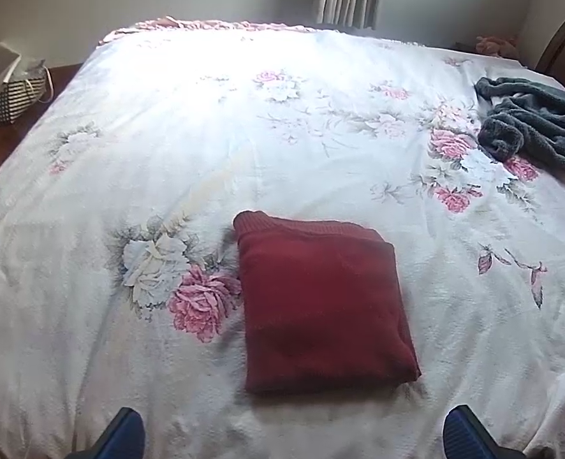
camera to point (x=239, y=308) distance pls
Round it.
0.55 m
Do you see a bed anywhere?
yes
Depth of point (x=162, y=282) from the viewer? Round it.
0.56 m
